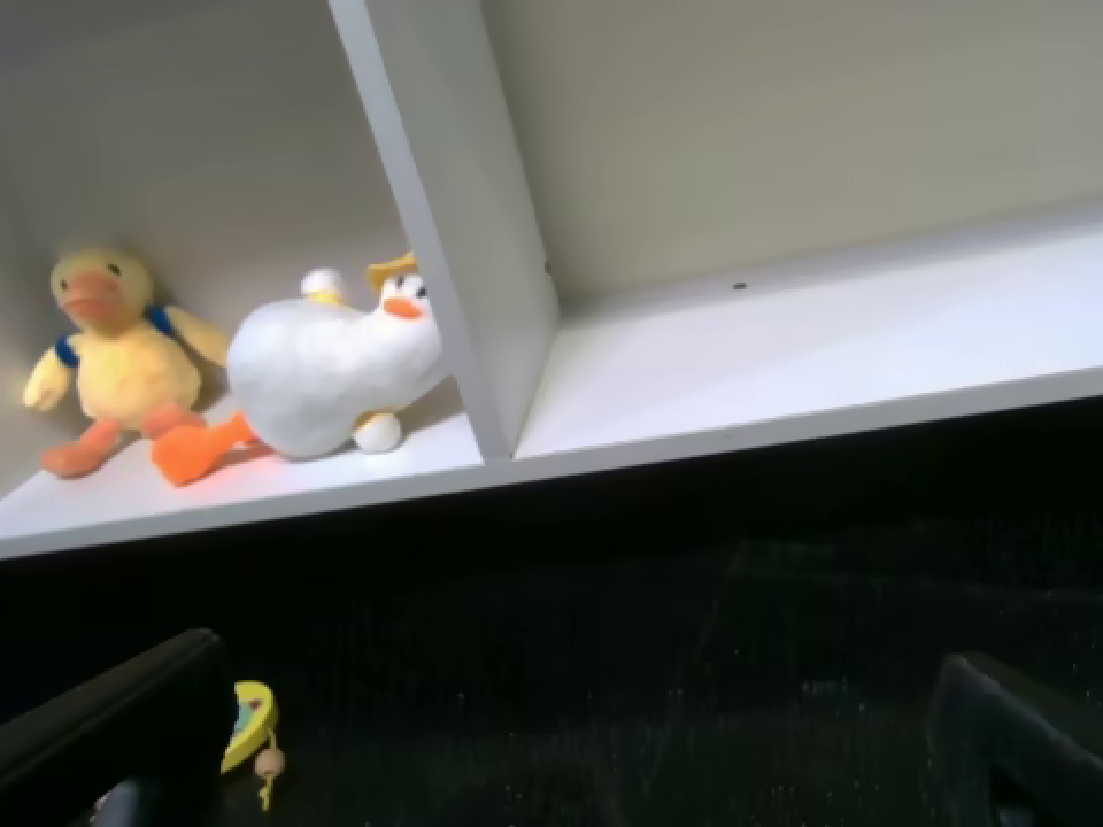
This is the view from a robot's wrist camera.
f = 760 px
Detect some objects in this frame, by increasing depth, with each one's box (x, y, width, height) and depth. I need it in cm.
white duck plush toy: [152, 255, 294, 230], 34.2 cm
yellow duck plush toy: [23, 250, 204, 228], 43.0 cm

